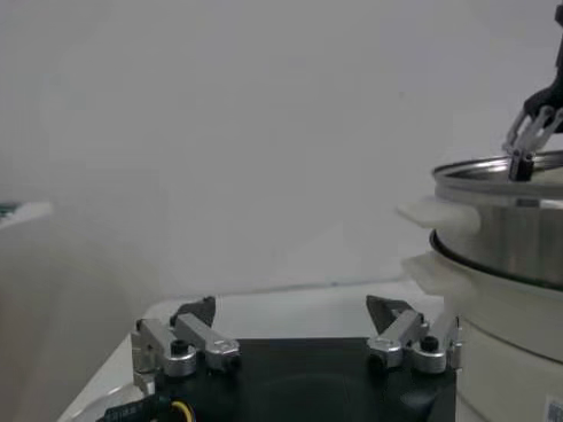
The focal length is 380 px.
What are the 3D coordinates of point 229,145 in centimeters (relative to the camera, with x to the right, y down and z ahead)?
(-9.0, -11.4, 65.2)

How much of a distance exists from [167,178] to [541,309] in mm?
569

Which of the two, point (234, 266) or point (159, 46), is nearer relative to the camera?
point (159, 46)

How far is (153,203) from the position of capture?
0.675m

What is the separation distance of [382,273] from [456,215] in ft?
1.343

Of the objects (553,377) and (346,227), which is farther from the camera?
(346,227)

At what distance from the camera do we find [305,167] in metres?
0.659

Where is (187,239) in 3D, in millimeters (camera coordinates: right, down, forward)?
(-173, 52, 688)

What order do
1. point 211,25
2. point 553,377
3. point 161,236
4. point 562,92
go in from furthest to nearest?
1. point 161,236
2. point 211,25
3. point 562,92
4. point 553,377

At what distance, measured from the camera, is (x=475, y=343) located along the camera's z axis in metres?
0.328

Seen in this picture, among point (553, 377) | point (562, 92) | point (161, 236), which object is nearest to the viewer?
point (553, 377)

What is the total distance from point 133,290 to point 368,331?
0.445 m

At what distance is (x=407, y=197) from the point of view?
26.28 inches

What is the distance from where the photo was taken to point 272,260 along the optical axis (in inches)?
27.30

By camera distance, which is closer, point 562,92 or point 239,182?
point 562,92

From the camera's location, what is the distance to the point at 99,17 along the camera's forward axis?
61.4cm

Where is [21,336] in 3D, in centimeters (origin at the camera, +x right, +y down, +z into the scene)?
(-52.1, 25.1, 73.1)

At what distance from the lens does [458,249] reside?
1.084ft

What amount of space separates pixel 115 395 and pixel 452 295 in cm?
38.6

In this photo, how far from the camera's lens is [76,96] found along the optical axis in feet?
2.098

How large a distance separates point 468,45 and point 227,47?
39.2 centimetres

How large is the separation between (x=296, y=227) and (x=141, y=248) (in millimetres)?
289

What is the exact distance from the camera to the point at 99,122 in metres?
0.648
